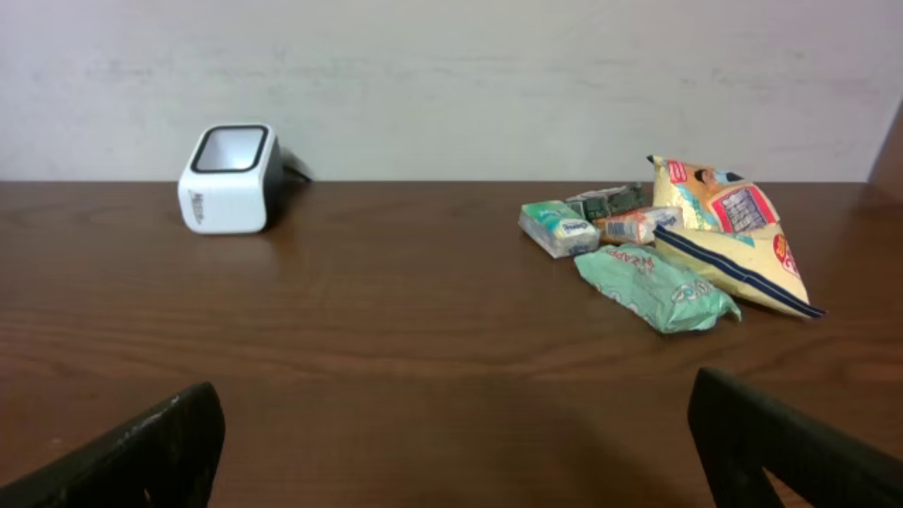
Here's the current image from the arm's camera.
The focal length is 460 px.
Query: What distance along the pointing axis separates the jaws from the green packet seen at 641,280?
Result: approximately 9.9 inches
Query: In a straight line, how far is the yellow snack bag seen at 744,261 from the fingertips?
Result: approximately 13.7 inches
Query: Estimate how far the green packet seen at 641,280 sits to the left or right of the gripper tips.
Result: right: 6.0 inches
